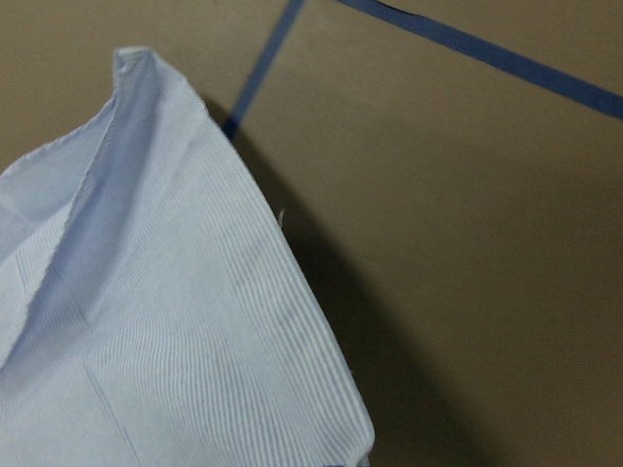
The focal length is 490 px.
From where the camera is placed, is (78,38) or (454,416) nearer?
(454,416)

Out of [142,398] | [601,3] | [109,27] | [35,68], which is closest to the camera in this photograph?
[601,3]

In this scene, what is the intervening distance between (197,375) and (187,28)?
212 millimetres

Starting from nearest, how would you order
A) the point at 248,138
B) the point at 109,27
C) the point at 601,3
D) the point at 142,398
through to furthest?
the point at 601,3 → the point at 142,398 → the point at 248,138 → the point at 109,27

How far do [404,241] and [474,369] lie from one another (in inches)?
2.76

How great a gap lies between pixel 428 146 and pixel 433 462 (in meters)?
0.156

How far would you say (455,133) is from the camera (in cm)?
24.5

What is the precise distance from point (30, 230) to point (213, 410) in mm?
190

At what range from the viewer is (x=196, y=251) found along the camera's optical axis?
10.28 inches

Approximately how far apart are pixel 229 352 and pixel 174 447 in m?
0.060

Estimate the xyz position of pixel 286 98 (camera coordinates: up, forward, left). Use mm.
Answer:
(78, 281, 15)

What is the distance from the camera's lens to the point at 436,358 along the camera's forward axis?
24.3cm

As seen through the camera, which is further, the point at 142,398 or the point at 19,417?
the point at 19,417

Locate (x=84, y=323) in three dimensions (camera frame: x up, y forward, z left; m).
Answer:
(-0.053, 0.291, 0.135)

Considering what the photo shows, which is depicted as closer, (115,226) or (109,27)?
(115,226)

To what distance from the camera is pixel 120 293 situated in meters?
0.286

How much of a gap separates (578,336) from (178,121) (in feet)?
0.773

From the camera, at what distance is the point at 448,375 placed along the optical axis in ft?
0.790

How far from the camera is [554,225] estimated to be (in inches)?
8.91

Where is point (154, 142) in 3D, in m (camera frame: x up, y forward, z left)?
(0.054, 0.291, 0.094)

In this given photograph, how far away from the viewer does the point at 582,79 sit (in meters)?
0.224

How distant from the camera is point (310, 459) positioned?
19.1cm

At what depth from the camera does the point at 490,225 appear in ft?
0.776
